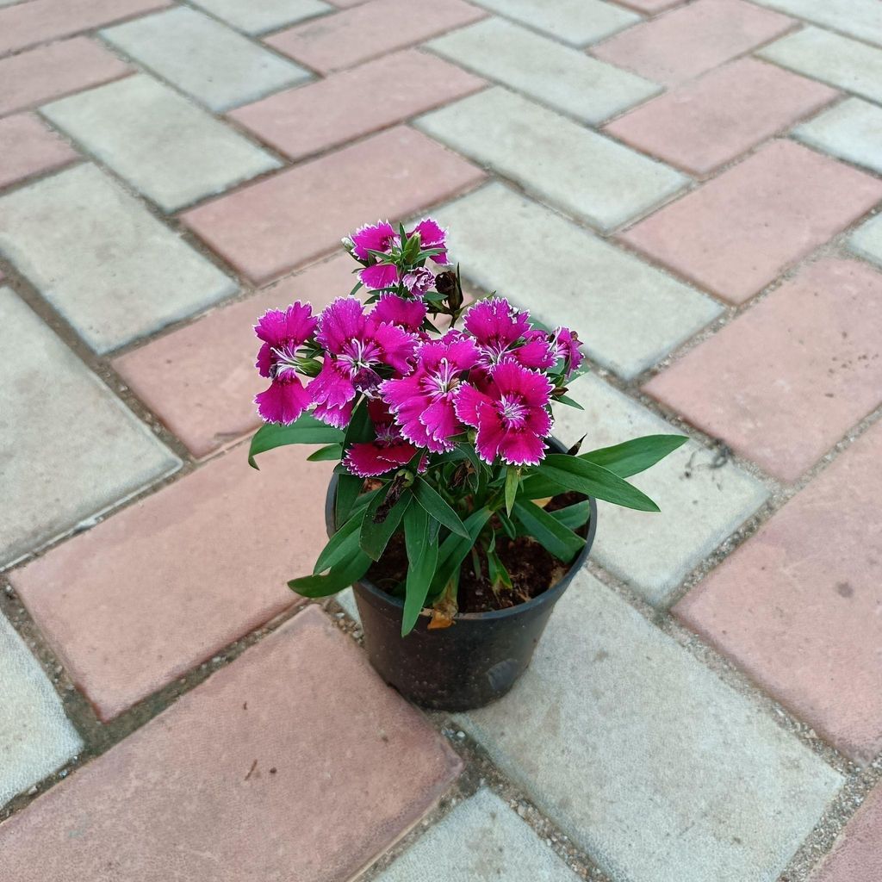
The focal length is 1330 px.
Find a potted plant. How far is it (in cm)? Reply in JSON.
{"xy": [440, 466], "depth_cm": 60.2}
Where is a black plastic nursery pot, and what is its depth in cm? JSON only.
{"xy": [460, 646], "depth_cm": 65.3}
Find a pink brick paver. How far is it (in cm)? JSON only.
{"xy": [177, 574], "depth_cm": 76.7}
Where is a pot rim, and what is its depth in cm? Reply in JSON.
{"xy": [493, 613], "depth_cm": 62.5}
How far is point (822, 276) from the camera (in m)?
0.97
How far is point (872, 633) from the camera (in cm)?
74.8
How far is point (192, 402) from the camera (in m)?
0.86
